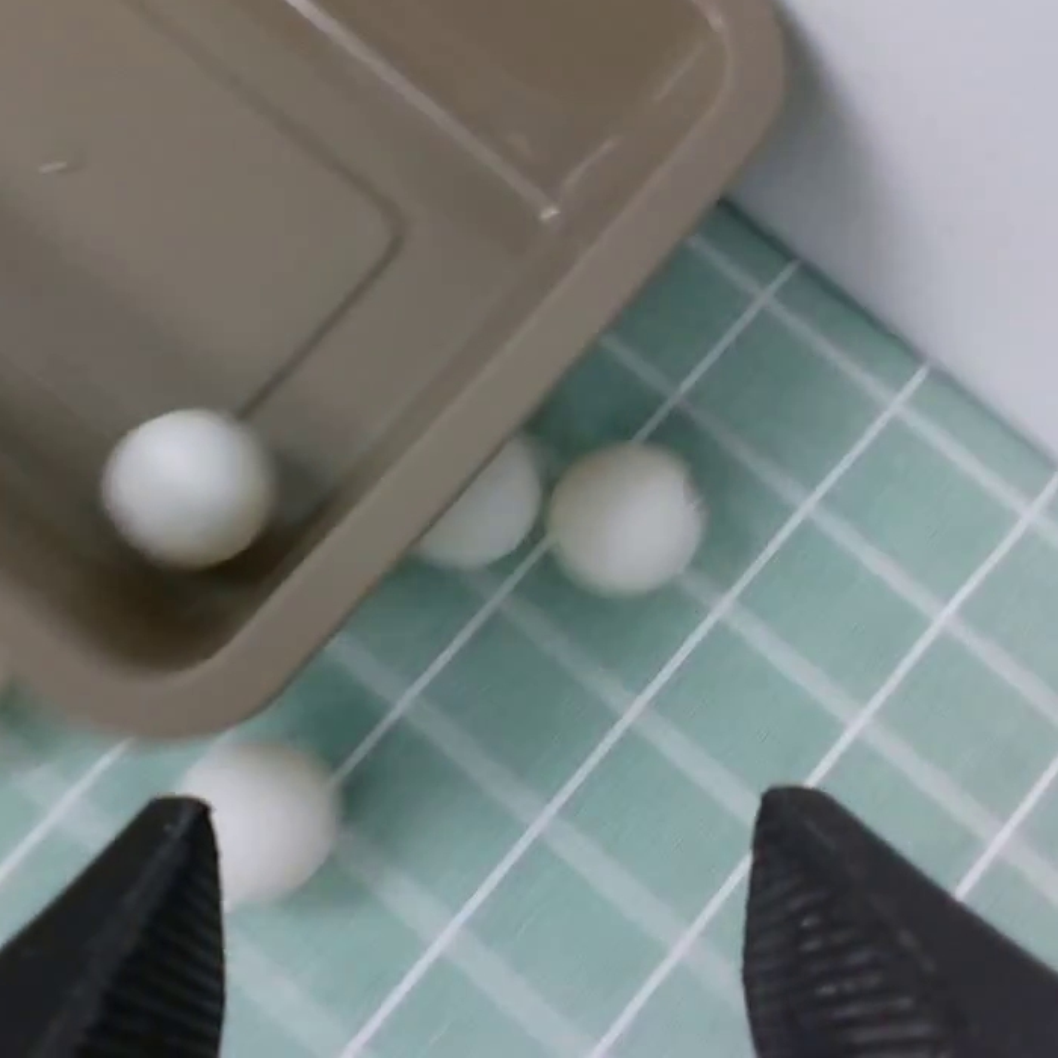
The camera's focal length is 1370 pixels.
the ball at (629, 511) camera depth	35 cm
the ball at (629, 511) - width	4 cm
